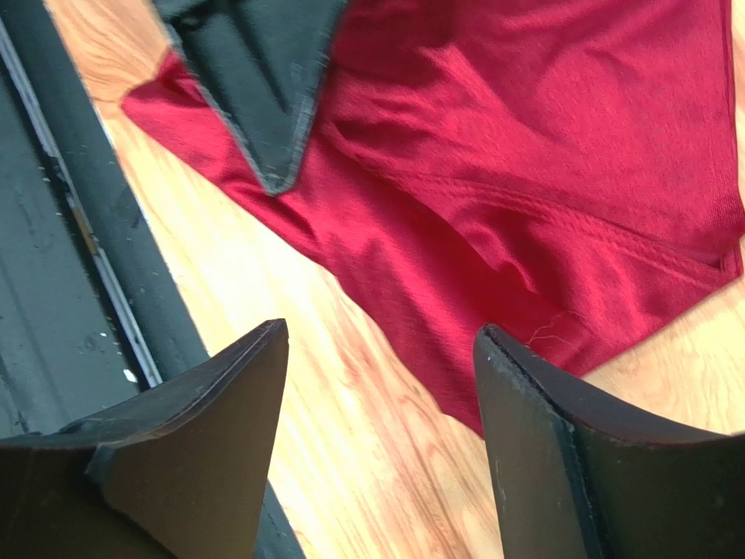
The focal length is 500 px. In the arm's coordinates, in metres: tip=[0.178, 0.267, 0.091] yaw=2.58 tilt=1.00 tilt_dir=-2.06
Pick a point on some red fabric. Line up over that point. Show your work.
Red fabric: pixel (514, 199)
Spot straight below the gripper: (399, 334)
Error right in the image ~ 0.052 m
Error up in the image ~ 0.059 m
Image right, in the arm's axes = (cos(yaw), sin(yaw)) = (cos(2.58), sin(2.58)) = (-0.846, 0.533)
Image up, in the arm's axes = (-sin(yaw), cos(yaw)) = (-0.533, -0.846)
Move = error right * image right + error up * image up = 0.052 * (-0.846, 0.533) + 0.059 * (-0.533, -0.846) = (-0.075, -0.022) m
New position = tip + move = (0.178, 0.267) + (-0.075, -0.022) = (0.103, 0.245) m
Distance to move = sqrt((-0.075)**2 + (-0.022)**2) = 0.078 m
Lined up to begin with (within 0.02 m)? 0.078 >= 0.02, so no
